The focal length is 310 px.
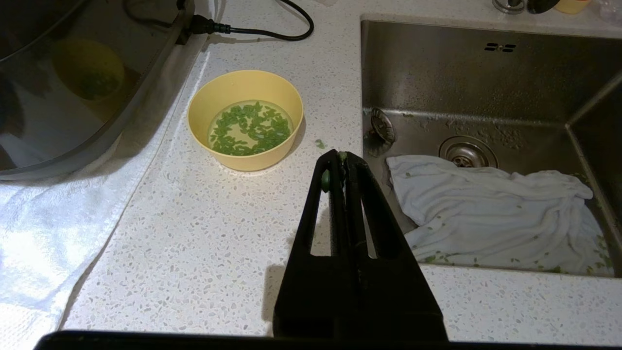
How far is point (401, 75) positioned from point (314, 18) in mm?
176

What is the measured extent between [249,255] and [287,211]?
0.06 metres

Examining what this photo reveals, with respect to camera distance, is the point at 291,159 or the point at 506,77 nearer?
the point at 291,159

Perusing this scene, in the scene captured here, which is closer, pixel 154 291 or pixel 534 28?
pixel 154 291

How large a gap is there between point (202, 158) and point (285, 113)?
107 millimetres

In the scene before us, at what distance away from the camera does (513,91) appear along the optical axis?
526 mm

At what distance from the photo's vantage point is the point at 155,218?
0.32 m

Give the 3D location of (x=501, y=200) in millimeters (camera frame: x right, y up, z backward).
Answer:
(291, -39, -476)

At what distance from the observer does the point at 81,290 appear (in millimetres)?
286

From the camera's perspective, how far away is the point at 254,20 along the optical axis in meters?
0.45

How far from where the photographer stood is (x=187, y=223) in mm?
317

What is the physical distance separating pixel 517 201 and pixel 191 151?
47.3 centimetres

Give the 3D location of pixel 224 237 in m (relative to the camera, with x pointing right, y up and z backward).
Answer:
(-0.087, -0.062, -0.310)

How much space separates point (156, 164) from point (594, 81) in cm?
65.2

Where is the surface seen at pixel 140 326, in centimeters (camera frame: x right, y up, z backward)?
(-14.7, -13.0, -26.5)

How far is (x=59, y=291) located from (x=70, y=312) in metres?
0.03

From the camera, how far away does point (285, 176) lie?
0.34m

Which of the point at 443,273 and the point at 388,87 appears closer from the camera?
the point at 443,273

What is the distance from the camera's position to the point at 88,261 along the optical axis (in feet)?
0.99

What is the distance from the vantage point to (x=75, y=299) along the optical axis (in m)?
0.28

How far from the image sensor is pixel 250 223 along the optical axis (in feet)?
1.03
